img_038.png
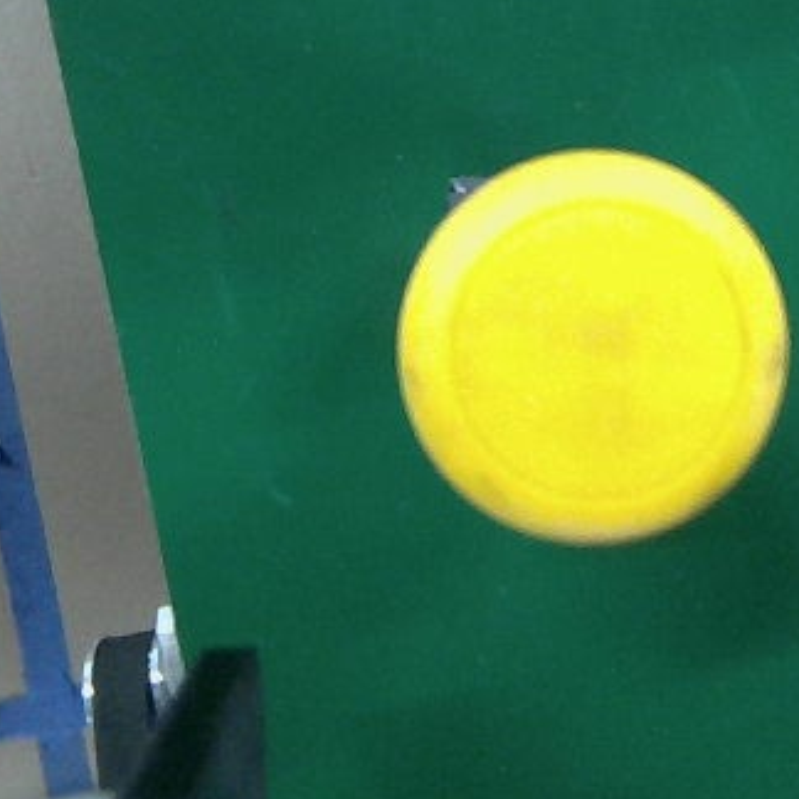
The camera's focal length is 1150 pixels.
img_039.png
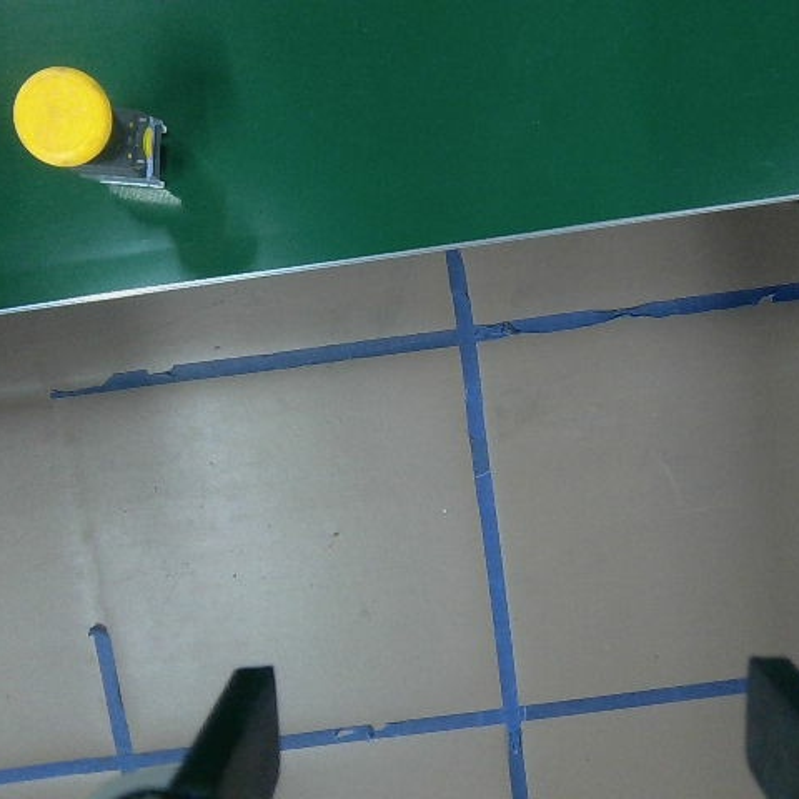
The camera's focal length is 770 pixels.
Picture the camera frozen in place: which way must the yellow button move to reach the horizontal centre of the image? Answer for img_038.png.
left
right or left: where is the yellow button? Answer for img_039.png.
left
